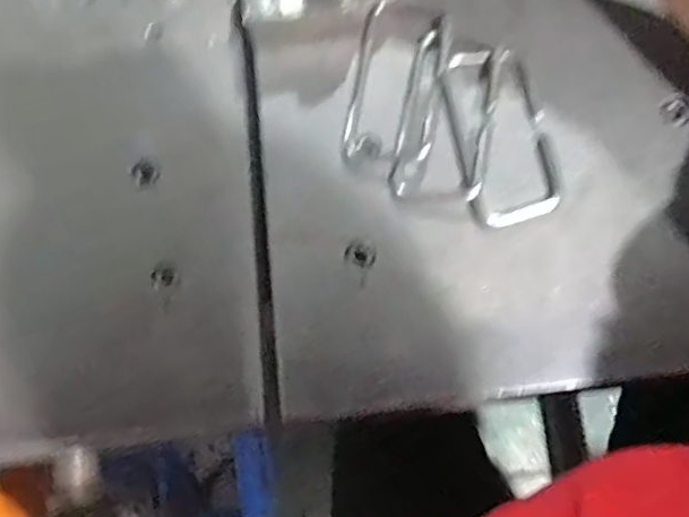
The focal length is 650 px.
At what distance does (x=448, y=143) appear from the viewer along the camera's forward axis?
36.7cm

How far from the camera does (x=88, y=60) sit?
40.1cm

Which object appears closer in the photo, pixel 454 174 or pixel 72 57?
pixel 454 174

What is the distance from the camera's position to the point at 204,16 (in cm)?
40.2

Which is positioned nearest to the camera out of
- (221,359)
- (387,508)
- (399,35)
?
(221,359)

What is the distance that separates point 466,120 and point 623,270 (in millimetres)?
121

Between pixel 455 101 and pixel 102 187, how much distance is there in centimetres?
21.0

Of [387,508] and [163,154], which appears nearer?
[163,154]

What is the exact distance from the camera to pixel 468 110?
0.369m

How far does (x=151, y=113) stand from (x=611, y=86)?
10.68 inches

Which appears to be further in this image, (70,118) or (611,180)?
(70,118)

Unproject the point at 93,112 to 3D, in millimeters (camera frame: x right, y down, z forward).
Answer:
(-148, -87, 390)

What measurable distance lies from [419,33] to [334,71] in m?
0.056

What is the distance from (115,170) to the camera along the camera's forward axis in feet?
1.252

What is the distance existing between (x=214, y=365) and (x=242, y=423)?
0.111 ft

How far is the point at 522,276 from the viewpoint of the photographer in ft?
1.143

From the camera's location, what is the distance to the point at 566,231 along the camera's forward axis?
1.146 ft

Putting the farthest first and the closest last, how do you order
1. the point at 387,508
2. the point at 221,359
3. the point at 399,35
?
the point at 387,508 > the point at 399,35 > the point at 221,359

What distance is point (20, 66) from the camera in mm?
403

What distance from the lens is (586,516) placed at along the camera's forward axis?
29.3cm

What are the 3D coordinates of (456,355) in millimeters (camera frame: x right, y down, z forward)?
(61, 52, 345)

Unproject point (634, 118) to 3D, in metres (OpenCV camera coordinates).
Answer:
(0.168, -0.081, 0.361)

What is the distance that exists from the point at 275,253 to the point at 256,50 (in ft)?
0.417
